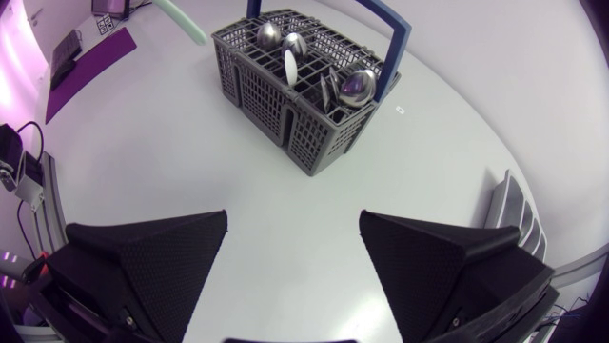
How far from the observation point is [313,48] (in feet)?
0.771

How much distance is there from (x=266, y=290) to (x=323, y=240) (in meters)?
0.092

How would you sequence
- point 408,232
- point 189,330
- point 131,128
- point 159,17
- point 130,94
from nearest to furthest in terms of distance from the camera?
point 408,232 → point 189,330 → point 131,128 → point 130,94 → point 159,17

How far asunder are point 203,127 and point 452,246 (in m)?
0.331

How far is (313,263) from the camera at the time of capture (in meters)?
0.239

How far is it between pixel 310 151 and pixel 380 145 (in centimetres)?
14.7

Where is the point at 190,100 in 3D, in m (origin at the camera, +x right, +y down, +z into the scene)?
(-0.180, -0.103, 0.329)

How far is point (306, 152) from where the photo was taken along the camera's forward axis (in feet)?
0.844

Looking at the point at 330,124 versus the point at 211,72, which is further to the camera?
the point at 211,72

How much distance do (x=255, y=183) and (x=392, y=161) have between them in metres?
0.214

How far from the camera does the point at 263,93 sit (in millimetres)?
248

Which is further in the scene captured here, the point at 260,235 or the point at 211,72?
the point at 211,72

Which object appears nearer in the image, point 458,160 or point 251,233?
point 251,233

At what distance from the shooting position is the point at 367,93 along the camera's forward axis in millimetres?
186

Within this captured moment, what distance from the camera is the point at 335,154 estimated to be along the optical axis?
0.912ft

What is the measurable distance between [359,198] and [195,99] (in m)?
0.306

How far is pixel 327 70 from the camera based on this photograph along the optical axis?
224 millimetres

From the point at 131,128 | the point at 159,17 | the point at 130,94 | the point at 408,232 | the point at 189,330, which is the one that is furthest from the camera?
the point at 159,17

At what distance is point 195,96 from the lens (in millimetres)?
334

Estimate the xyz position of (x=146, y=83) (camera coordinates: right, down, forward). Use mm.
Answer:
(-303, -157, 340)

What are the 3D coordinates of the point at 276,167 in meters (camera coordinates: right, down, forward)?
(-0.026, 0.009, 0.293)

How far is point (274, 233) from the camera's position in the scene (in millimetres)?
251

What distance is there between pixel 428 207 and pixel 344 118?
222 millimetres
